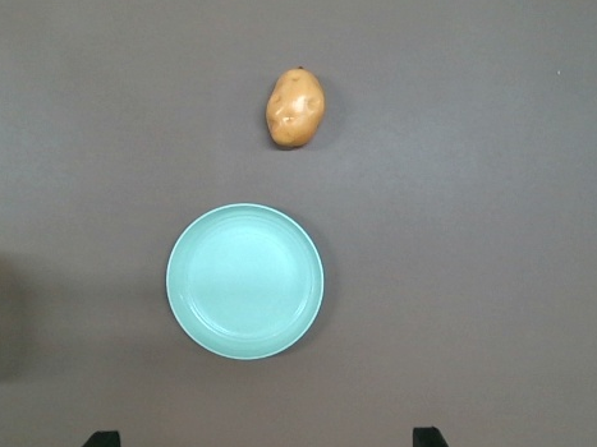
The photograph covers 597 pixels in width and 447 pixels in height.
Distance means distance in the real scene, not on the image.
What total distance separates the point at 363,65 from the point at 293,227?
223 mm

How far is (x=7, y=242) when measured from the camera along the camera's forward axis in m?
0.644

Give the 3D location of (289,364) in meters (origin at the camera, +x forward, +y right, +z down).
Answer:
(0.643, -0.012, 0.188)

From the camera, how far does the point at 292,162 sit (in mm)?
636

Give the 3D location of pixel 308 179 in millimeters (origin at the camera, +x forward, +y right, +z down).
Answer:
(636, 13, -56)

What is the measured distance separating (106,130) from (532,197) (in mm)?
553

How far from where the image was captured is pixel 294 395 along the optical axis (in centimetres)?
64.4

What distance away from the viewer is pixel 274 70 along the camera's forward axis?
63.3 centimetres

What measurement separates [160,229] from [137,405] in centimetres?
24.0

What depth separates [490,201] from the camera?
63.4cm

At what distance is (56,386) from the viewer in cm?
64.8

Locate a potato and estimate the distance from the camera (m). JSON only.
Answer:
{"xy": [295, 107], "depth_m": 0.585}

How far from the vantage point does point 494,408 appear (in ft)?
2.102

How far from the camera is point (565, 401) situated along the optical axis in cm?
63.9

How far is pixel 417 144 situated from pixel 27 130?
0.499 meters

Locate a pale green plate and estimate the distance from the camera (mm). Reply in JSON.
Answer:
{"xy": [246, 280], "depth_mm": 633}
